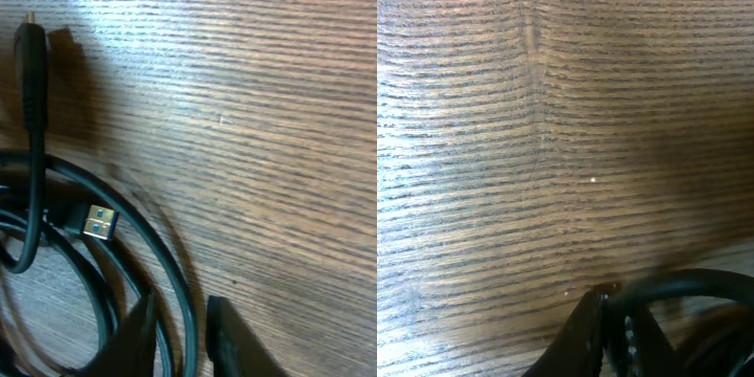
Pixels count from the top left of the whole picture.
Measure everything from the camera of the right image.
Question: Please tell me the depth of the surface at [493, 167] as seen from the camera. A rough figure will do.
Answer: 89 millimetres

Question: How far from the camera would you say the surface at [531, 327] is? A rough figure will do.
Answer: 98 millimetres

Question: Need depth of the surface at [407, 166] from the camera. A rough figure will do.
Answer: 88 millimetres

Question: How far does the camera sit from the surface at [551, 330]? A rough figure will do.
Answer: 98 millimetres

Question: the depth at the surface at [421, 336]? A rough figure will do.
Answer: 95 millimetres

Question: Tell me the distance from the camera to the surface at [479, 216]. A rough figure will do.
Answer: 91 millimetres

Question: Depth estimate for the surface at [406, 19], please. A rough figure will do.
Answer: 82 millimetres

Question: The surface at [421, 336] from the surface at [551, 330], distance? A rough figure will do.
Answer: 34 millimetres

